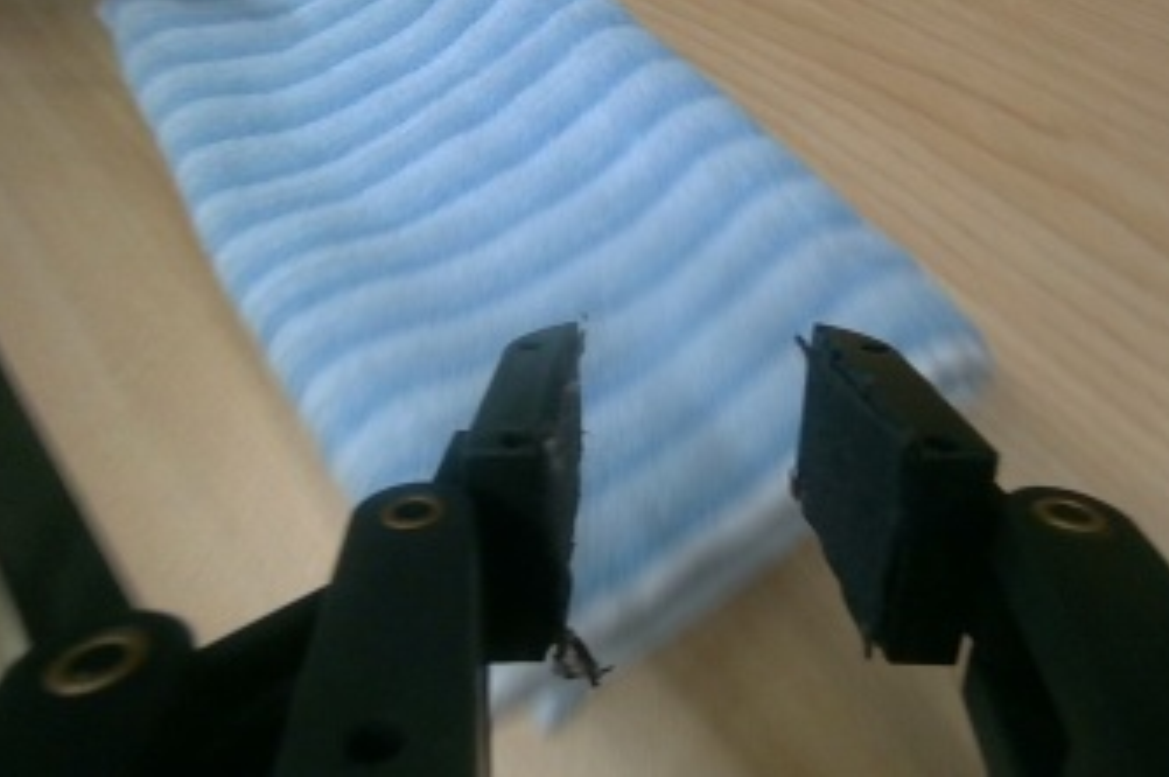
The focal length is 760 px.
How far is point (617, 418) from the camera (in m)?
0.176
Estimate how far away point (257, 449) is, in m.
0.197
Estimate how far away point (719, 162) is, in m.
0.201
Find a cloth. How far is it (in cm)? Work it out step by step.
Position in the image: (491, 201)
Edge pixels: (324, 442), (668, 50)
Size in the image = sqrt((668 - 324)^2 + (442 - 50)^2) = 522 px
Physical size ≈ 14.6 cm
Distance = focal length * physical size / size in the image = 760 * 14.6 / 522 = 21.3 cm
